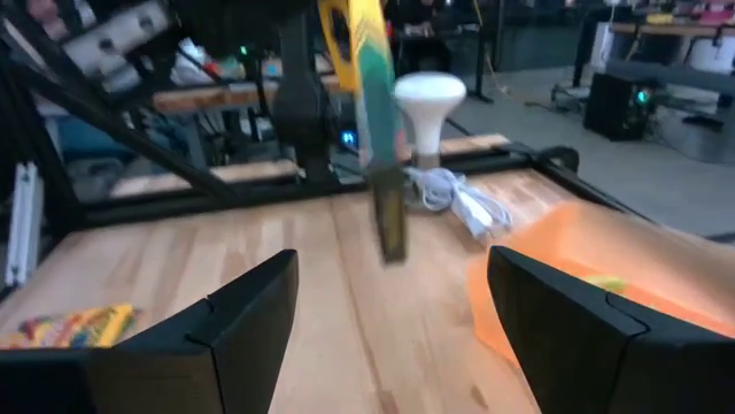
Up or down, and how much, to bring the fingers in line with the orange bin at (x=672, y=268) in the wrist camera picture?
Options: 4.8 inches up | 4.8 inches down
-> 4.8 inches down
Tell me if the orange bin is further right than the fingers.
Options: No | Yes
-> Yes
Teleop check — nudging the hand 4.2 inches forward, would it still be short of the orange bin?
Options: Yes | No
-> Yes
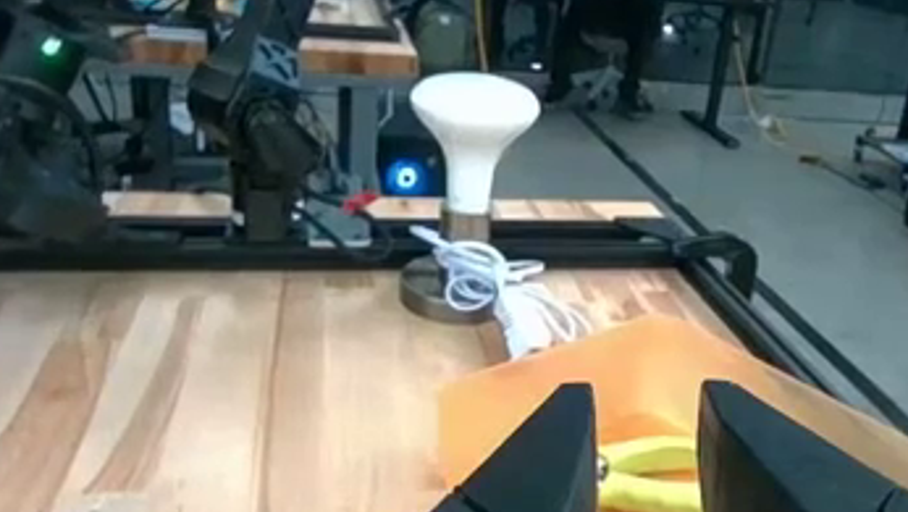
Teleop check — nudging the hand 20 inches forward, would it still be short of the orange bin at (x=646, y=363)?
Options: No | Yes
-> No
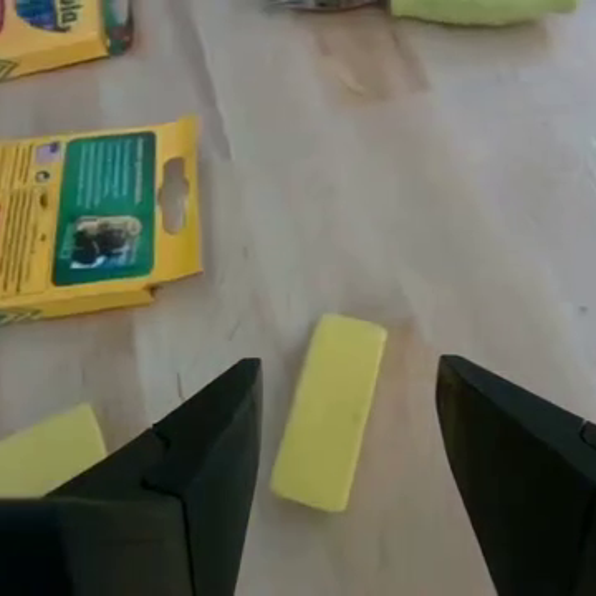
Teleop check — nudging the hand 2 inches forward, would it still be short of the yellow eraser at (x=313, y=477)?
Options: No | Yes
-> No
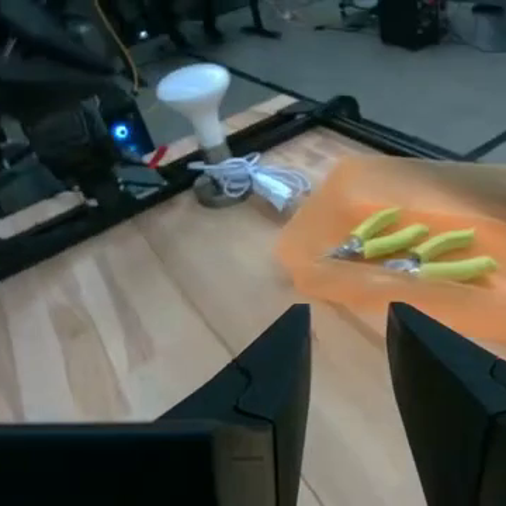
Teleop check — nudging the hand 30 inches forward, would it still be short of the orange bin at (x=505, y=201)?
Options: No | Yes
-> No
